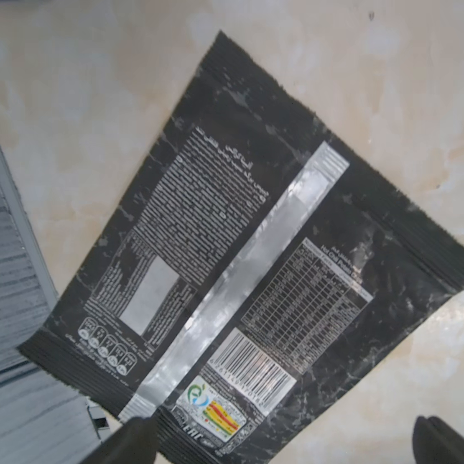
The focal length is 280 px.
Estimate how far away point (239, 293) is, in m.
0.15
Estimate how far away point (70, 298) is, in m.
0.17
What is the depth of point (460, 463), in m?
0.07
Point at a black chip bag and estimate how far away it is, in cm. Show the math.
Pixel: (256, 260)
Opposite edges: (117, 416), (351, 150)
Apparent span = sqrt((351 - 117)**2 + (416 - 150)**2) = 354 px
Physical span ~ 19.8 cm
Distance from the camera = focal length * physical span / apparent span = 280 * 19.8 / 354 = 15.7 cm
